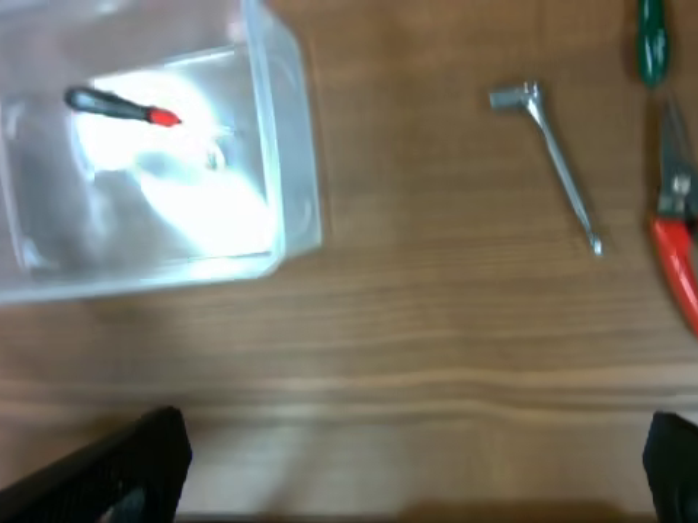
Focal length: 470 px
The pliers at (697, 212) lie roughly 28.5 cm from the fingertips.
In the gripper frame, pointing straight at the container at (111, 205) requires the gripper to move down.
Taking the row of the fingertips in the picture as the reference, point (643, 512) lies below it.
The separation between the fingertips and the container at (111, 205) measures 40.3 cm.
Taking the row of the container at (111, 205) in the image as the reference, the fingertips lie below it.
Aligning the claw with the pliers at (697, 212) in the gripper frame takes 18.1 cm to the right and 2.7 cm down.
